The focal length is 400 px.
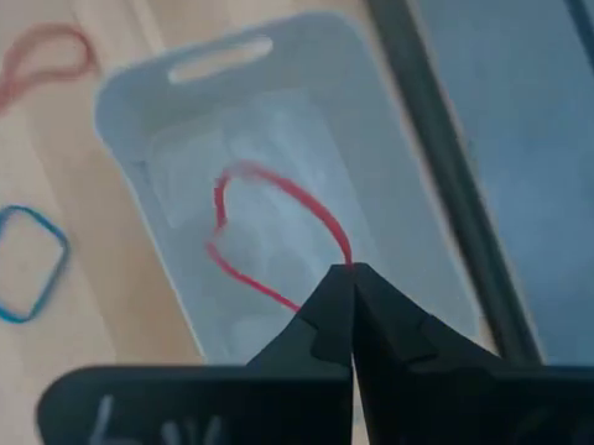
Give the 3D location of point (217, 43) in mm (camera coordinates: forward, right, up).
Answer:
(189, -38, 84)

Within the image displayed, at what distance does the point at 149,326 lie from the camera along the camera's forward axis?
24.6 centimetres

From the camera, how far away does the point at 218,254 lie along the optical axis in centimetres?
25.5

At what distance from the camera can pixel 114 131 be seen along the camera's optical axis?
0.632 ft

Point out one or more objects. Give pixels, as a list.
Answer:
- red rubber band (265, 186)

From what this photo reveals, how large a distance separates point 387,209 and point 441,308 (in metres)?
0.066

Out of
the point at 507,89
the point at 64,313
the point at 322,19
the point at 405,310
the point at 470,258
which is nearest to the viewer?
the point at 405,310

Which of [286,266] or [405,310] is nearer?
[405,310]

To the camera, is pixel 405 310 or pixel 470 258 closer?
pixel 405 310

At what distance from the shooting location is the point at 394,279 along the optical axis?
27.6 centimetres

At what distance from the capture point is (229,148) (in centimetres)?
26.0

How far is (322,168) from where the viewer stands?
272 millimetres

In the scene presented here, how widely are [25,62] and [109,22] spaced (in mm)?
55

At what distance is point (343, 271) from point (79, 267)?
20.0 centimetres

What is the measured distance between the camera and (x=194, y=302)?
0.252 meters

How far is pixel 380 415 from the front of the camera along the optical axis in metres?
0.069

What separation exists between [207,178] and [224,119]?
4.0 centimetres

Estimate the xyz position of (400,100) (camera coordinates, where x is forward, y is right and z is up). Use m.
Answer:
(0.287, 0.074, 0.088)
